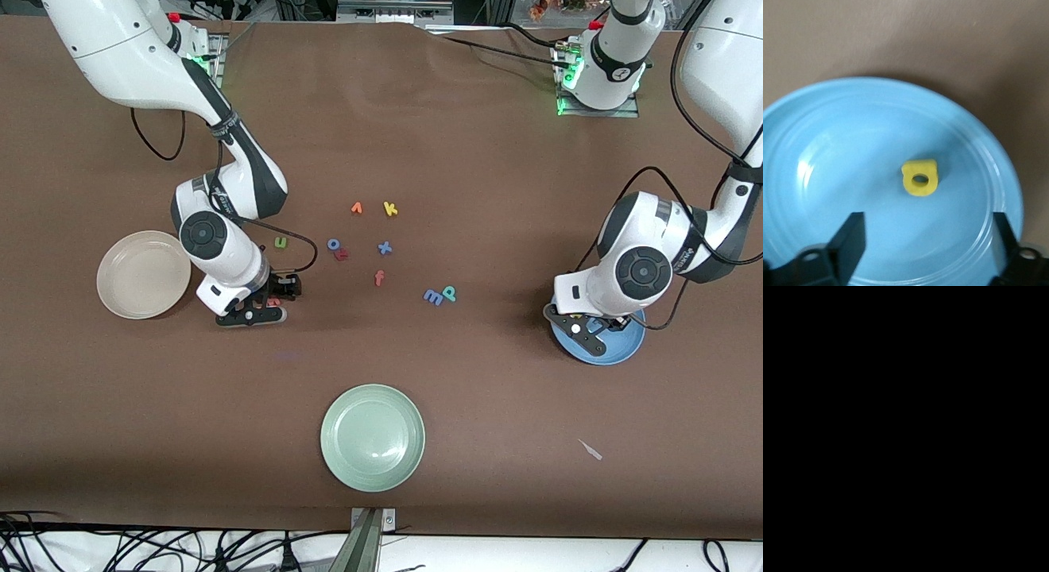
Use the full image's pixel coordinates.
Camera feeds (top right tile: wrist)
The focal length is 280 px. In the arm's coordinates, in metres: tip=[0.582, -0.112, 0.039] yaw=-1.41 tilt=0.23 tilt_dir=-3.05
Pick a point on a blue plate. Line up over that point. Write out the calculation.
Blue plate: at (798, 158)
Where the gripper would land: (931, 193)
Error right in the image ≈ -0.091 m
Error up in the image ≈ 0.025 m
Image right, in the arm's axes = (cos(yaw), sin(yaw)) = (cos(-1.41), sin(-1.41)) = (0.160, -0.987)
Image up, in the arm's axes = (-sin(yaw), cos(yaw)) = (0.987, 0.160)
Move = error right × image right + error up × image up = -0.091 × (0.160, -0.987) + 0.025 × (0.987, 0.160) = (0.010, 0.094) m
Goal = tip + move = (0.582, -0.112) + (0.010, 0.094) = (0.592, -0.018) m
Distance to move = √(0.010² + 0.094²) = 0.095 m
Lined up already (within 0.02 m)? 0.095 ≥ 0.02, so no
